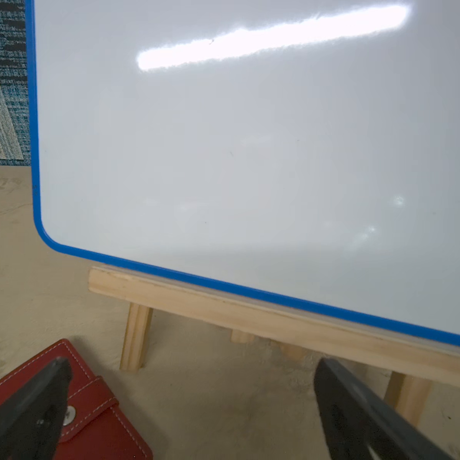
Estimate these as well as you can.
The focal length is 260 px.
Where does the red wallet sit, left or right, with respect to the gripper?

left

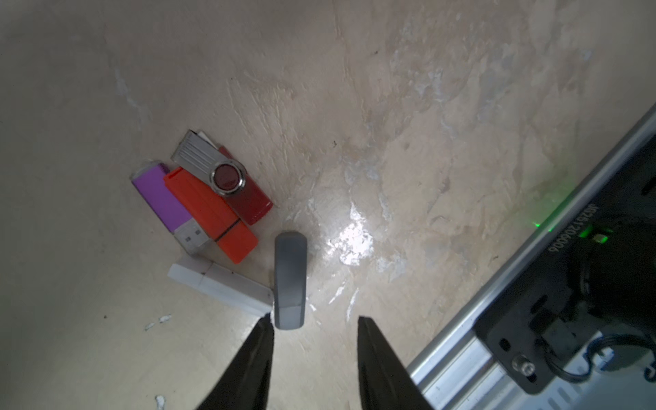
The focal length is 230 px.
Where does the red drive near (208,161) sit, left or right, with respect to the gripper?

left

